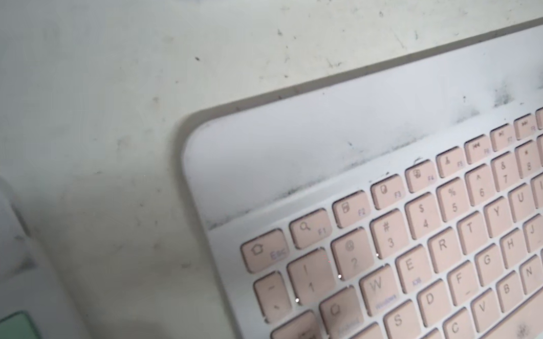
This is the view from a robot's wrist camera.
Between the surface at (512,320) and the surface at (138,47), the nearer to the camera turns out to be the surface at (138,47).
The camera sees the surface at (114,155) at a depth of 10.2 cm.
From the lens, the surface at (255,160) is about 11.1 cm away.
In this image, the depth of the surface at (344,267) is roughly 11.8 cm.
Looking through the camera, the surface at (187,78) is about 10.8 cm away.
